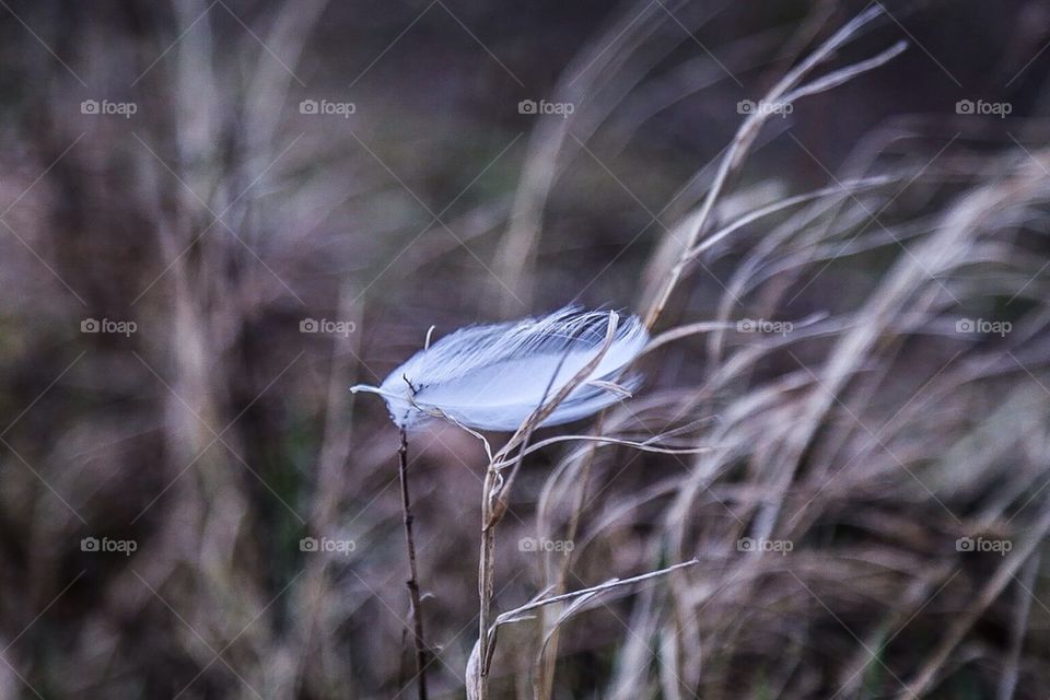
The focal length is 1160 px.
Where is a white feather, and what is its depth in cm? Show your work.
Location: (515, 372)
Edges: (351, 389), (644, 343)
Span in the image = sqrt((644 - 351)^2 + (389 - 343)^2) = 297 px
Actual span ≈ 6.8 cm
Depth = focal length * actual span / span in the image = 1160 * 6.8 / 297 = 26.6 cm
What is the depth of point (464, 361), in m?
0.265
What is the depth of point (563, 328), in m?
0.268
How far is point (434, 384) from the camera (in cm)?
26.3
